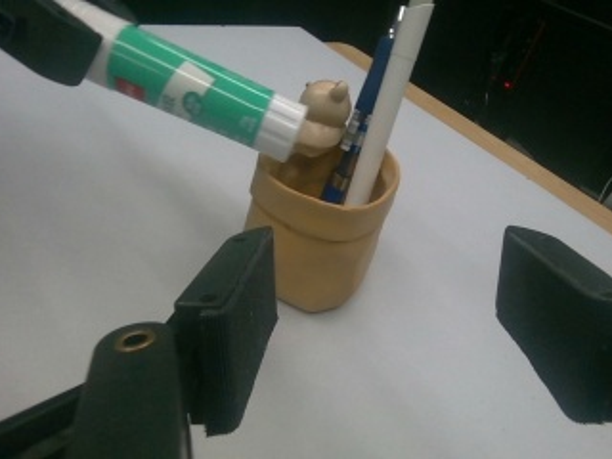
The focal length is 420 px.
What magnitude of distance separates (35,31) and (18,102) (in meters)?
0.221

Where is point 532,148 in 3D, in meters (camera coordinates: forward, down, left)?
(1.808, -0.372, -1.036)

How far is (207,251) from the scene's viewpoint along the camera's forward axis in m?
0.248

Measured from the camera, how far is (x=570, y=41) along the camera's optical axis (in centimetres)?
158.8

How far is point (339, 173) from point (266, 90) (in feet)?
0.240

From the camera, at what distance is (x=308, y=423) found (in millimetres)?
183

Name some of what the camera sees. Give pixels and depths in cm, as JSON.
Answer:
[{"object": "white pen", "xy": [383, 106], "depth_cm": 20.5}, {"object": "tan pen holder", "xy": [322, 249], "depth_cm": 19.2}]

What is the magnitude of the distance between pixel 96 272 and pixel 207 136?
0.155m

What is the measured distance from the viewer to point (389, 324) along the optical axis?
23.3 cm

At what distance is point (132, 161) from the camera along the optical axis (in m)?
0.298

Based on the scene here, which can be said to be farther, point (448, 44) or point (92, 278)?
point (448, 44)

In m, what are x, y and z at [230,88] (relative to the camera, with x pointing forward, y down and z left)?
(0.161, -0.054, 0.028)

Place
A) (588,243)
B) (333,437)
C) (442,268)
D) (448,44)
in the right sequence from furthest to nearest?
1. (448,44)
2. (588,243)
3. (442,268)
4. (333,437)

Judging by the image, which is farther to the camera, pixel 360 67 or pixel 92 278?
pixel 360 67

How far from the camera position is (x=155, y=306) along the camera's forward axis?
8.43 inches

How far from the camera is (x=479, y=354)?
8.97 inches

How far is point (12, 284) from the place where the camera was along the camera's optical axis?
0.209m

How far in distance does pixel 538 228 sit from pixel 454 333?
0.164m
